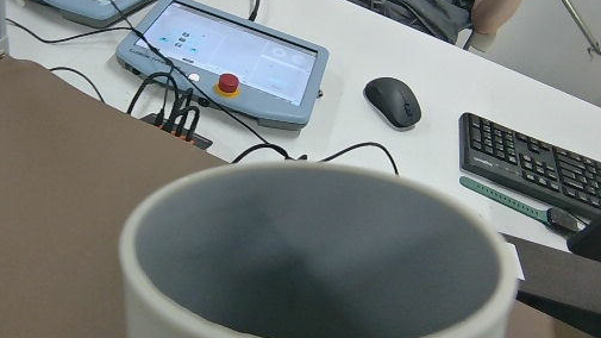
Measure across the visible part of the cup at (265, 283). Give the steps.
Actual size ≈ 7.5 cm
Edges: (125, 283), (515, 283)
Size in the image = 515 - 125 = 390 px
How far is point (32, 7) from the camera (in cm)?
86.3
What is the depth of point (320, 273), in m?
0.15
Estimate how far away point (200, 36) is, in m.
0.88
